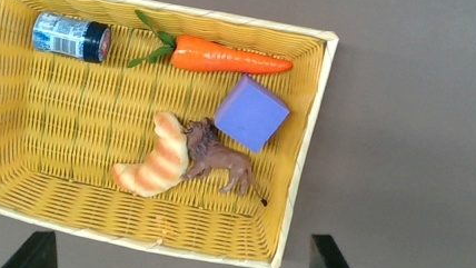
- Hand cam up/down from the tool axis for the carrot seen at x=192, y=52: Up
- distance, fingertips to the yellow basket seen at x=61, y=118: 44.2 cm
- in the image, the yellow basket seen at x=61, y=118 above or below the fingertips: Above
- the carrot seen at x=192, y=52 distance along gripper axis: 34.9 cm
